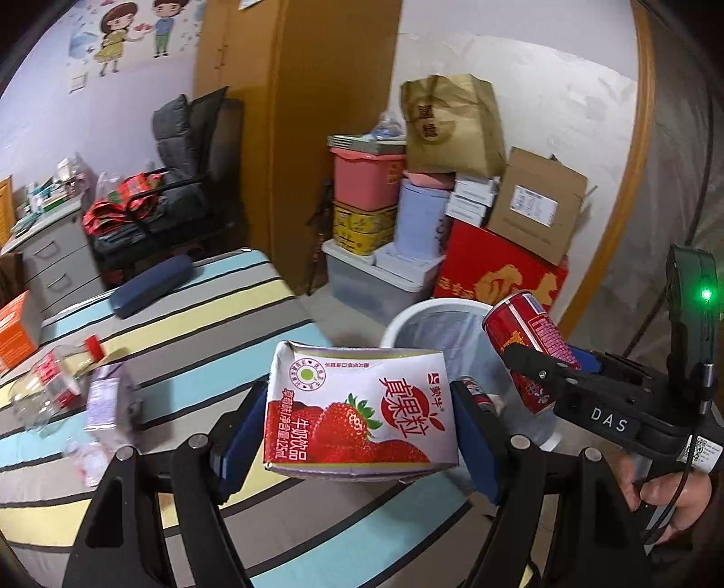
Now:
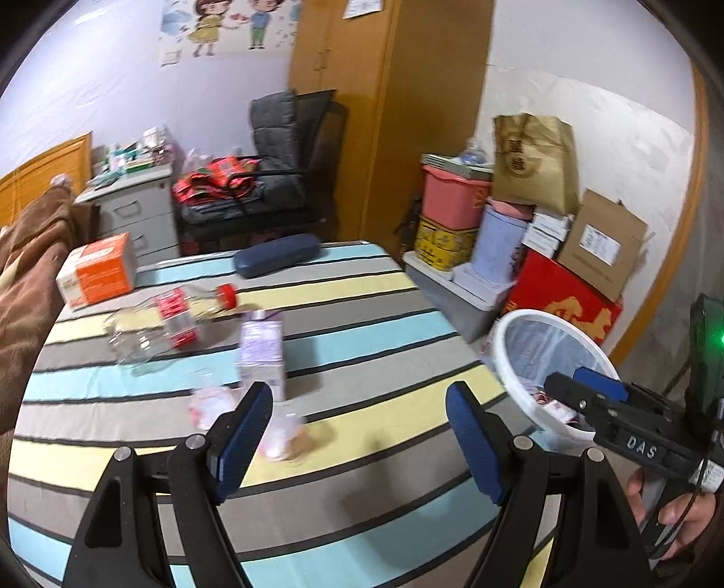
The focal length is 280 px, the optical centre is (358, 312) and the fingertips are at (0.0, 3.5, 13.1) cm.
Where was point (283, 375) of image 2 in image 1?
[127, 433]
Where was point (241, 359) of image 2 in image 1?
[87, 424]
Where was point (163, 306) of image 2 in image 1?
[41, 373]
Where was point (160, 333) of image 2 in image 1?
[46, 397]
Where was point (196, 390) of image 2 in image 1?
[79, 449]
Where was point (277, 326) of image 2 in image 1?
[115, 384]
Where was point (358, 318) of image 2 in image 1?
[220, 347]
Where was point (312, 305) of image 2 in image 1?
[176, 339]
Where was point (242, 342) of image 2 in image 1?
[89, 405]
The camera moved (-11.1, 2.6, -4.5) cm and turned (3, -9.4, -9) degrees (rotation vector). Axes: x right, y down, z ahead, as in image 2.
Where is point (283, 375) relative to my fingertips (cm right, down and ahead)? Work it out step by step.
Same point in image 1: (127, 433)
Lens distortion: too large to triangulate
Depth by eye ≈ 21.4 cm
Right of the camera ≈ -5.9 cm
Down from the camera ≈ 5.1 cm
Offset = (right, down, depth) − fingertips = (-5.9, 5.1, 21.4) − (0.0, 3.5, 13.1) = (-5.9, 1.6, 8.3) cm
Would closing now pinch that exact spot? no
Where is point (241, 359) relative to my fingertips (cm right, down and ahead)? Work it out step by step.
Same point in image 1: (87, 424)
Lens distortion: too large to triangulate
Depth by eye ≈ 20.0 cm
Right of the camera ≈ -9.0 cm
Down from the camera ≈ 3.7 cm
Offset = (right, down, depth) − fingertips = (-9.0, 3.7, 20.0) − (0.0, 3.5, 13.1) = (-9.0, 0.2, 6.9) cm
Would closing now pinch that exact spot? no
